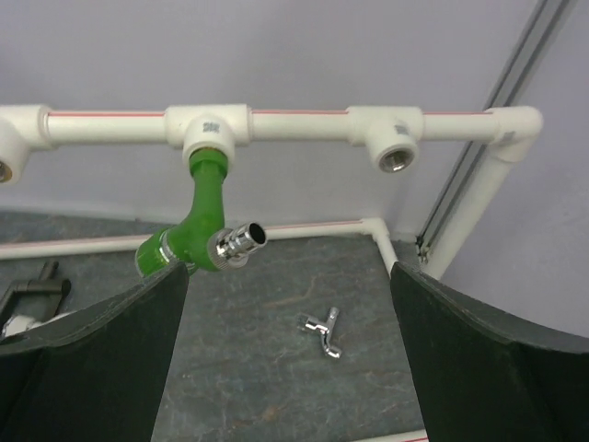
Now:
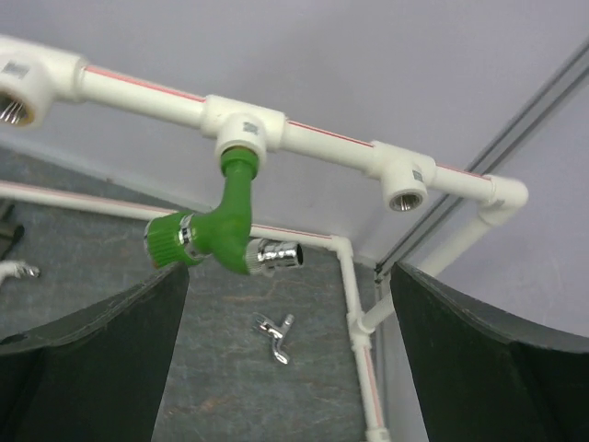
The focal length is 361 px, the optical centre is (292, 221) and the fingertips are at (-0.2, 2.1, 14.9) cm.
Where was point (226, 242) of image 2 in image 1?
[195, 244]
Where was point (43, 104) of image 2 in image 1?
[17, 158]
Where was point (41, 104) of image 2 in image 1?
[15, 159]
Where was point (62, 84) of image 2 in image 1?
[30, 135]
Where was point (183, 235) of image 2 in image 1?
[162, 247]
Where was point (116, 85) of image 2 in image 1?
[79, 122]
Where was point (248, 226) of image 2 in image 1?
[222, 223]
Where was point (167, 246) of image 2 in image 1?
[153, 263]
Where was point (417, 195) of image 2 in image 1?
[405, 150]
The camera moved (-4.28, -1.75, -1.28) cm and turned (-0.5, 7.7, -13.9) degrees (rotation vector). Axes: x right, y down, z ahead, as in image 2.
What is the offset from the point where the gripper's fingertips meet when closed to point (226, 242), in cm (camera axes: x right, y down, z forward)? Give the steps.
In image 1: (195, 244)
Lens distortion: small
Without the rotation = (195, 244) rotated by (0.5, -7.7, 13.9) degrees = (139, 211)
Shift in x = 139 - 226 = -87 px
Pixels from centre = 139 - 292 = -153 px
Depth = (focal length * move right - pixels from centre * move ahead) / shift = (361 * (-4.28) - (-153) * (-1.28)) / (-87) = (-1545.08 - 195.84) / (-87) = -1740.92 / (-87) = 20.0 cm
Right of the camera = (x - centre x) * depth / focal length = (226 - 292) * 20.0 / 361 = -3.7 cm
Down from the camera = (y - centre y) * depth / focal length = (242 - 221) * 20.0 / 361 = 1.2 cm
Offset = (right, down, depth) - fingertips = (-3.7, 1.2, 20.0) - (-0.2, 2.1, 14.9) = (-3.5, -0.9, 5.1) cm
Would closing now pinch that exact spot? no
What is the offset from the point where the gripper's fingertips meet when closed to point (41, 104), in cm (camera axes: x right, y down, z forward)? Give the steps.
In image 1: (15, 159)
Lens distortion: small
Without the rotation = (15, 159) rotated by (0.5, -7.7, 13.9) degrees = (-44, 69)
Shift in x = -44 - 41 = -85 px
Pixels from centre = -44 - 292 = -336 px
Depth = (focal length * move right - pixels from centre * move ahead) / shift = (361 * (-4.28) - (-336) * (-1.28)) / (-85) = (-1545.08 - 430.08) / (-85) = -1975.16 / (-85) = 23.2 cm
Right of the camera: about -16.4 cm
Down from the camera: about -7.7 cm
Offset = (right, down, depth) - fingertips = (-16.4, -7.7, 23.2) - (-0.2, 2.1, 14.9) = (-16.2, -9.8, 8.3) cm
Would closing now pinch that exact spot? no
